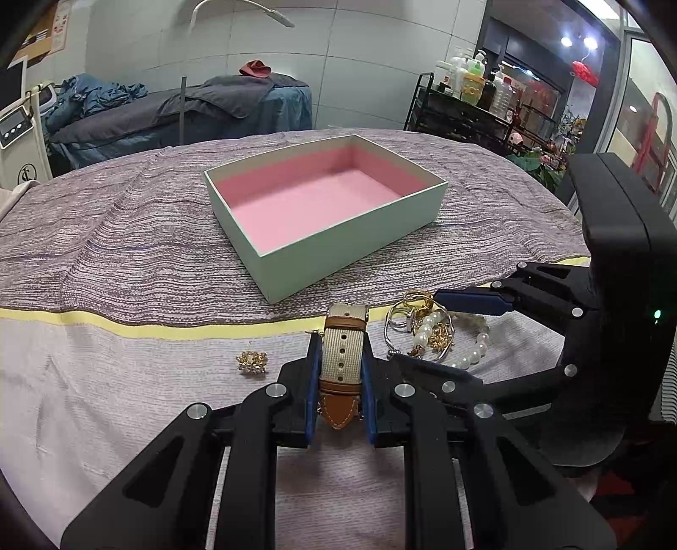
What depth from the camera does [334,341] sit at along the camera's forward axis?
10.5 cm

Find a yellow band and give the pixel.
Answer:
(127, 328)

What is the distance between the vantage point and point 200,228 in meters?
0.230

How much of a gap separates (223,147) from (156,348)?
14.70 inches

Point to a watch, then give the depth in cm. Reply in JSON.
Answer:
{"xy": [343, 356], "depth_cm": 10.2}

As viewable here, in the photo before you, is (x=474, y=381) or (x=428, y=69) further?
(x=428, y=69)

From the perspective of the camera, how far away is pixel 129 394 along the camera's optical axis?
0.108m

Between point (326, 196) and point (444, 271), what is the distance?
0.503ft

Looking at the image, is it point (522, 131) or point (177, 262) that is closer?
point (177, 262)

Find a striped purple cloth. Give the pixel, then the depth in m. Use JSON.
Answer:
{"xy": [127, 254], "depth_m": 0.186}

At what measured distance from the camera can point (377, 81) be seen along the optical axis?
3.512 feet

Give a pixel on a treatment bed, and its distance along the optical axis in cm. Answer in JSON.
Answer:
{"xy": [191, 110], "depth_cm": 61.9}

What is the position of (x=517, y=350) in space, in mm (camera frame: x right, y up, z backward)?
(139, -60, -160)

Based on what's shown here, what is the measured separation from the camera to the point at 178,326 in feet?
0.512

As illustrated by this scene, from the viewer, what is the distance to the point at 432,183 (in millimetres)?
250

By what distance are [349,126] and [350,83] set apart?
254 millimetres

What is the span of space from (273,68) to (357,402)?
157.7cm

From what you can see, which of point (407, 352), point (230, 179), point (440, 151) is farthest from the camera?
point (440, 151)

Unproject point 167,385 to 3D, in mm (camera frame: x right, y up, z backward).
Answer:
(-104, -68, -123)

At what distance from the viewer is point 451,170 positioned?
0.368m

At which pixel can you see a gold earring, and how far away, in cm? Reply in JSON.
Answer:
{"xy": [252, 362], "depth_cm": 14.2}

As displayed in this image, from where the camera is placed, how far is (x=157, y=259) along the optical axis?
0.189m
